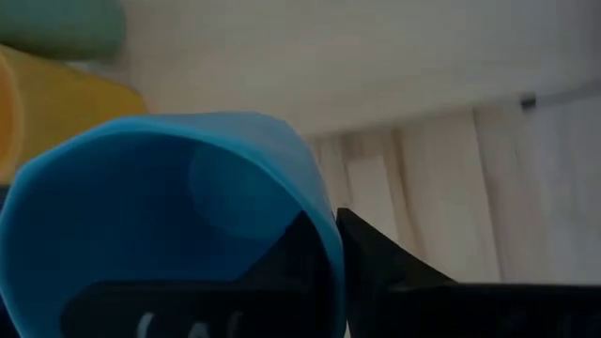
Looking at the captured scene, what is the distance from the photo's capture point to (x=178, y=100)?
0.813 ft

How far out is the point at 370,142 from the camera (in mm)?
274

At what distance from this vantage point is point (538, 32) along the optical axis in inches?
6.36

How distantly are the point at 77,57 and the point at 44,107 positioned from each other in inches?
3.74

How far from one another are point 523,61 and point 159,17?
0.26 meters

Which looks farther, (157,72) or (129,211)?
(157,72)

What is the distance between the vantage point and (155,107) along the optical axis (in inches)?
10.10

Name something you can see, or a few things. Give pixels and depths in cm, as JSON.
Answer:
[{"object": "blue mug", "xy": [179, 216], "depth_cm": 14.5}]

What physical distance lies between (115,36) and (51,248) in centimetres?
22.9

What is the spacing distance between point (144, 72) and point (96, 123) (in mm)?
68

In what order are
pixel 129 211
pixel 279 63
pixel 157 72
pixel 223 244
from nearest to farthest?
pixel 129 211 → pixel 223 244 → pixel 279 63 → pixel 157 72

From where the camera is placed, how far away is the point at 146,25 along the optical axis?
0.25 metres

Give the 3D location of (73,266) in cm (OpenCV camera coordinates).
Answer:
(-8.1, 3.3, 10.6)

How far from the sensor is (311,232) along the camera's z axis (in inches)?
3.29

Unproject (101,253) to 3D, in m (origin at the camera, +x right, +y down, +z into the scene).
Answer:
(-0.078, 0.031, 0.116)

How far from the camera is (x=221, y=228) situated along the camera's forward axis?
153 millimetres

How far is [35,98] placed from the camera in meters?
0.17

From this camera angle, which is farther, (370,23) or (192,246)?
(370,23)
